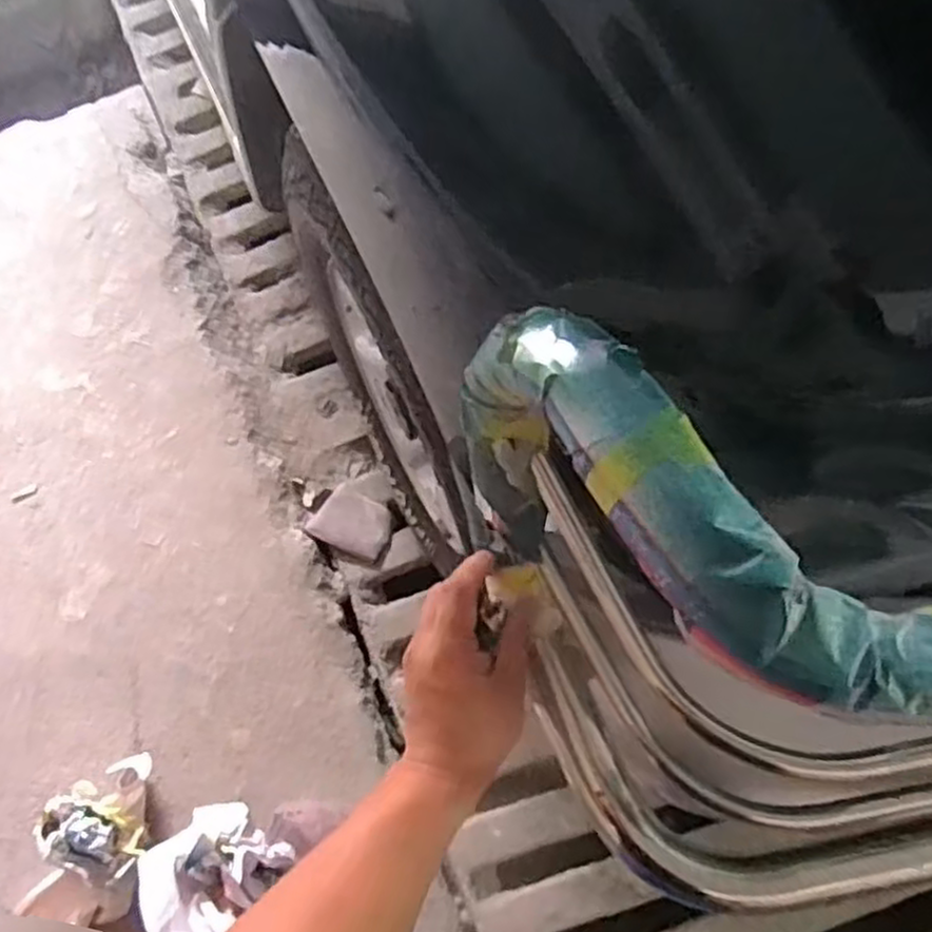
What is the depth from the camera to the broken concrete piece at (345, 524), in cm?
142.2
